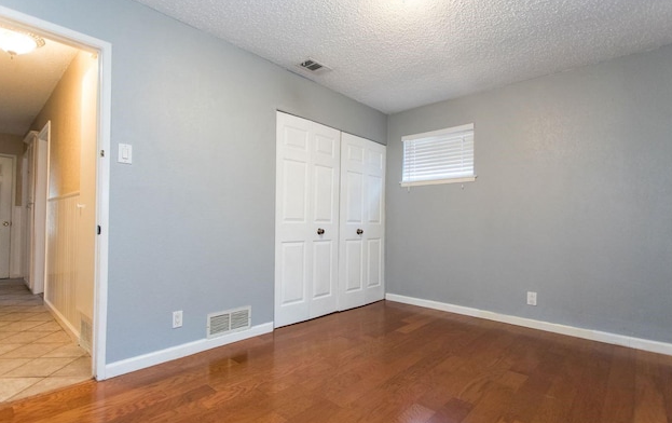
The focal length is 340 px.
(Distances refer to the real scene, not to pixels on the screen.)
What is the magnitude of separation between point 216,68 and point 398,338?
263 cm

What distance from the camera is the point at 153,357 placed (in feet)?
7.46

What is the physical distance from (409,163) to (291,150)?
1619 mm

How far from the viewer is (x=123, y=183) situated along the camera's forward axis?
216cm

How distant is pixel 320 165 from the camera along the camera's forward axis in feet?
11.6

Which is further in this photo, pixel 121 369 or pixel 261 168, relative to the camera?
pixel 261 168

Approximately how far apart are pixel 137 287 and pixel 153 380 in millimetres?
578

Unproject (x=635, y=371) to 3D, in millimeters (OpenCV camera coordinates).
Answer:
(1997, 1066, 2243)

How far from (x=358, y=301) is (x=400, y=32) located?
2799mm

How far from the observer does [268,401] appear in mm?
1827

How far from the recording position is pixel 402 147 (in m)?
4.23

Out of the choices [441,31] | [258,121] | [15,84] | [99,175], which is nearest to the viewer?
[99,175]

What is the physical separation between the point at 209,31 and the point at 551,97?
9.93 ft

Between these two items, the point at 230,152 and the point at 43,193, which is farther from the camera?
the point at 43,193

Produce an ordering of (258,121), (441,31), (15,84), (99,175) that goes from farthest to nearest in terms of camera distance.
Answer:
(15,84) > (258,121) > (441,31) > (99,175)

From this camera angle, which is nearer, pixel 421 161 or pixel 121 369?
pixel 121 369

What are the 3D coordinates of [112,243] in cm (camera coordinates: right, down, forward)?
(-138, 20, 211)

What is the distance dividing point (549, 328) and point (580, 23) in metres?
2.50

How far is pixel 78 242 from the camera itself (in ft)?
8.67

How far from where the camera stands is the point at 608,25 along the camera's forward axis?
7.74ft

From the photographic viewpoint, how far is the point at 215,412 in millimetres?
1719

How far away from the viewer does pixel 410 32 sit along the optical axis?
251cm

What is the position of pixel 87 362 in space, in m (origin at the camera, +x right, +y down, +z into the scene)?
(-1.67, 1.01, 2.30)
